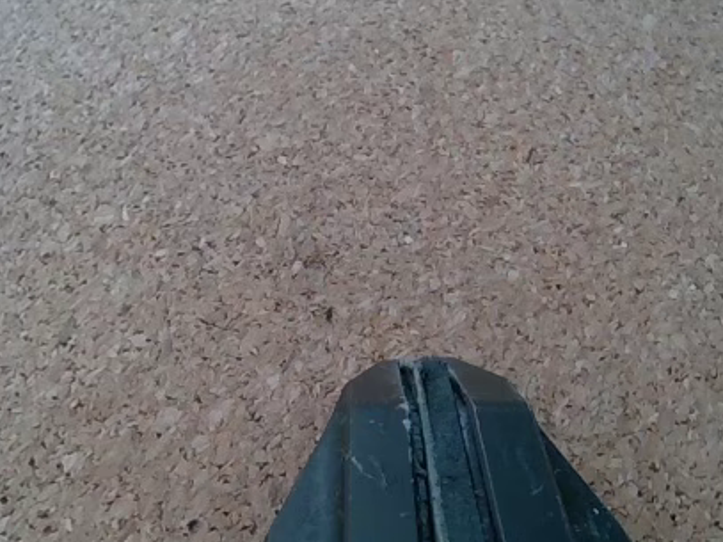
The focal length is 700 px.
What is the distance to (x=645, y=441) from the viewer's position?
4.07 inches

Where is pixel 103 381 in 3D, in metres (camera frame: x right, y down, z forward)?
(-0.041, 0.017, 0.110)

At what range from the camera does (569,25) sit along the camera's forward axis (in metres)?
0.16

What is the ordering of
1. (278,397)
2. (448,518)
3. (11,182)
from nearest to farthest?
(448,518)
(278,397)
(11,182)

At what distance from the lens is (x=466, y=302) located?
0.12 metres

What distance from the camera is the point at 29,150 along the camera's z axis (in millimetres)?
139

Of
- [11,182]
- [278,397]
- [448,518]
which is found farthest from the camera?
[11,182]

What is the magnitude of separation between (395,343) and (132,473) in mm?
45

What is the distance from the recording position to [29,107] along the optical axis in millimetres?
146

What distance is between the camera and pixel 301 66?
15.1cm

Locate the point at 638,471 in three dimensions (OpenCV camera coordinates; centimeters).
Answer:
(4.0, 2.9, 10.1)

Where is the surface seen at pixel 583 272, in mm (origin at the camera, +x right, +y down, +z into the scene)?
(38, 0, 121)

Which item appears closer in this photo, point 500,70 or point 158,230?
point 158,230

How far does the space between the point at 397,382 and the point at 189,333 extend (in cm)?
4.3

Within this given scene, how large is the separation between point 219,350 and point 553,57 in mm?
94

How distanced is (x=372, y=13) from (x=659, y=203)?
0.247 feet

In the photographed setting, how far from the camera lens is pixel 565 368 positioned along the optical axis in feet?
0.36

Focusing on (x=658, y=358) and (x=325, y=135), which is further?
(x=325, y=135)

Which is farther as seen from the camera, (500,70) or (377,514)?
(500,70)

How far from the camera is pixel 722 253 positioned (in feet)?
0.40

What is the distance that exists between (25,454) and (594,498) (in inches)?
3.20

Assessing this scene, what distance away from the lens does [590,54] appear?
152 mm

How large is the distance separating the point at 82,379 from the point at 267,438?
32mm
